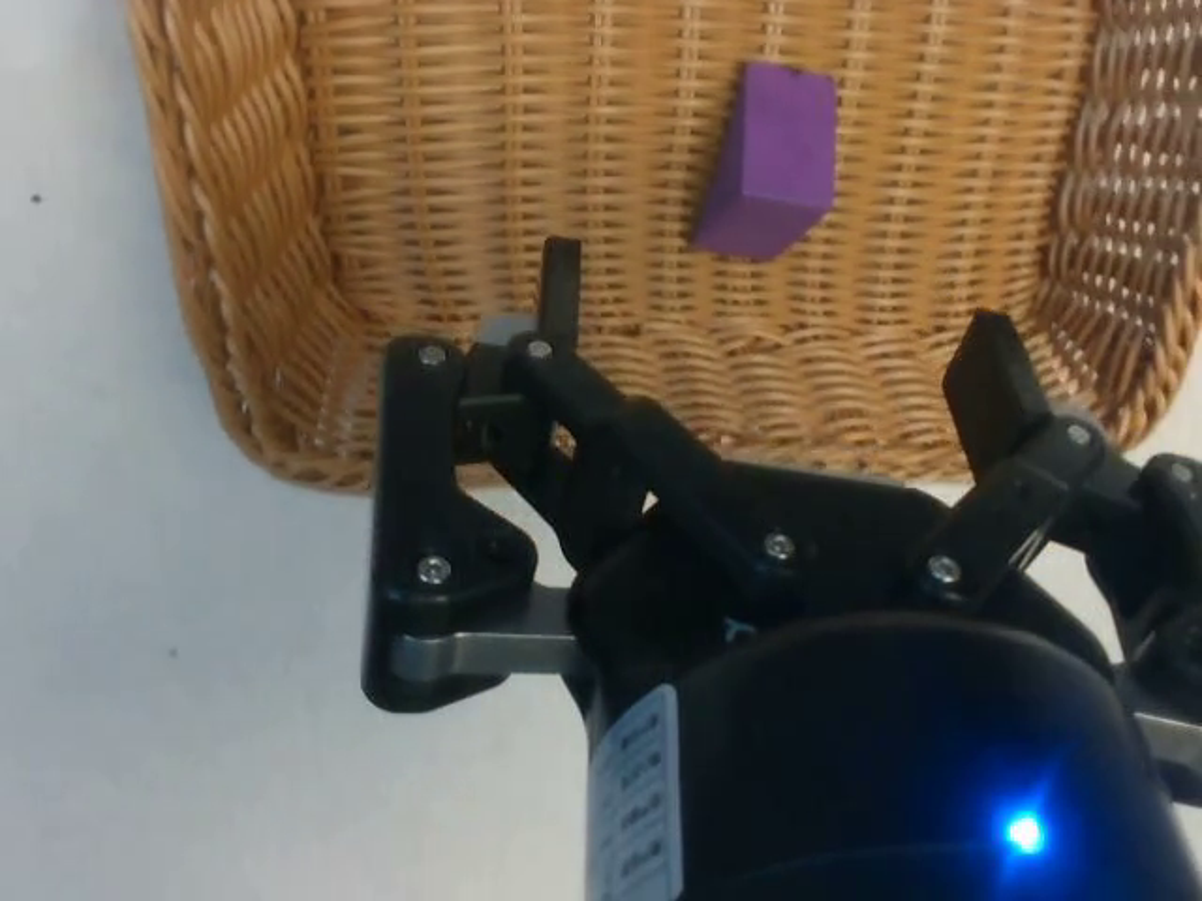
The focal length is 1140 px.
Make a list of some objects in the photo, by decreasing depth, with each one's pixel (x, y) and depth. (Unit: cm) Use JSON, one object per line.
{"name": "brown wicker basket", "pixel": [339, 179], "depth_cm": 33.2}
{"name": "purple block", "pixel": [774, 177], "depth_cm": 32.2}

